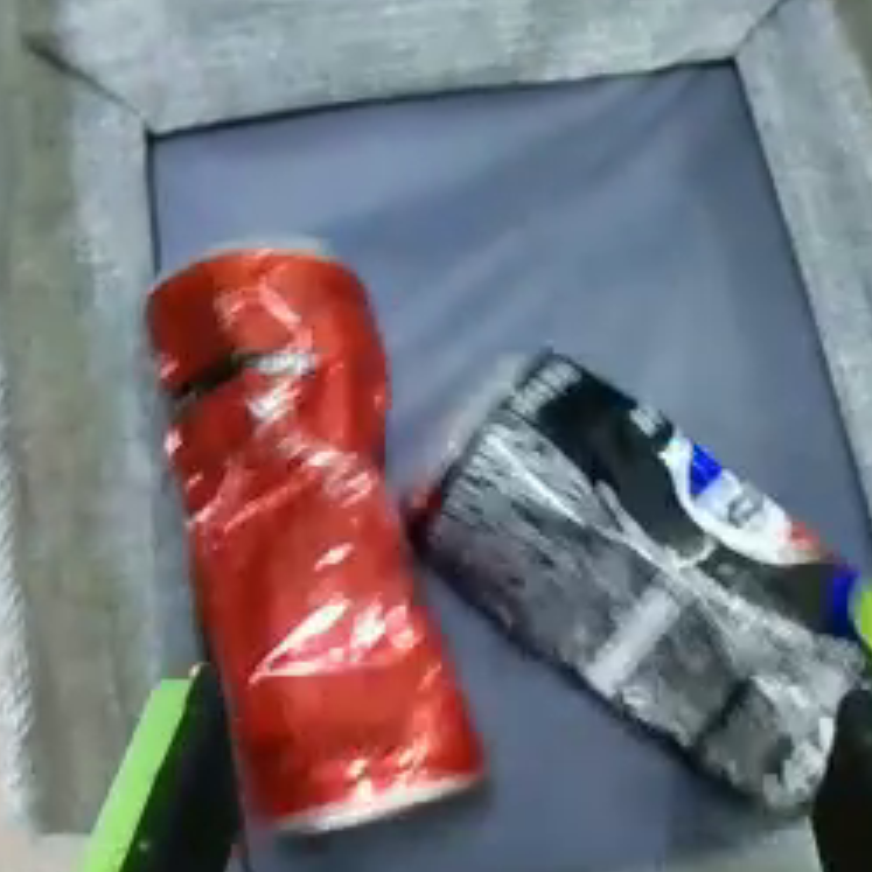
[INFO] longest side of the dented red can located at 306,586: 12 cm.
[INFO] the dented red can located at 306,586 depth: 25 cm.
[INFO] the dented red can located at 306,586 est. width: 5 cm.
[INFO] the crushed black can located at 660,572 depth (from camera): 25 cm.
